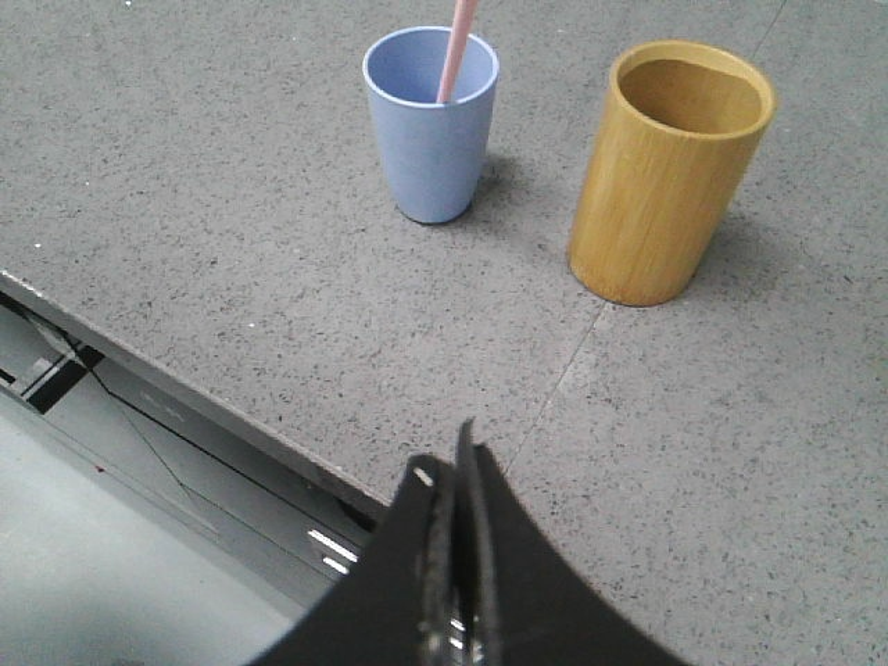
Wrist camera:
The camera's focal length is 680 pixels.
<question>xyz of the cup relative to the camera, in millimeters, axes x right, y down, z forward.</question>
<answer>(-6, -107, 381)</answer>
